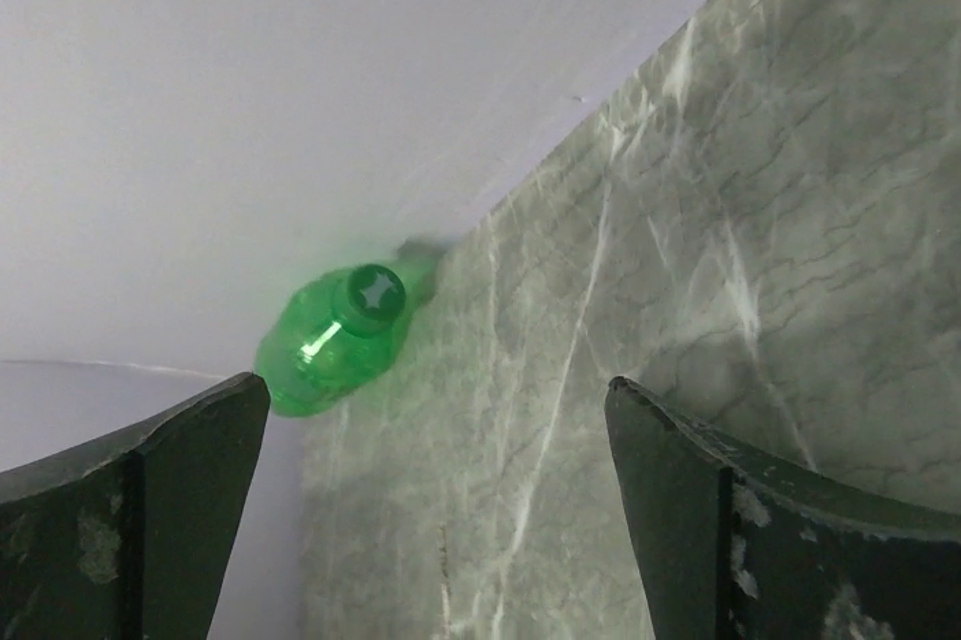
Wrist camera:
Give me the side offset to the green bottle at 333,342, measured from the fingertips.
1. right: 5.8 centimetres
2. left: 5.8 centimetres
2

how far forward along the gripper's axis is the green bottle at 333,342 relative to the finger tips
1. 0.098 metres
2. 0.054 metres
1

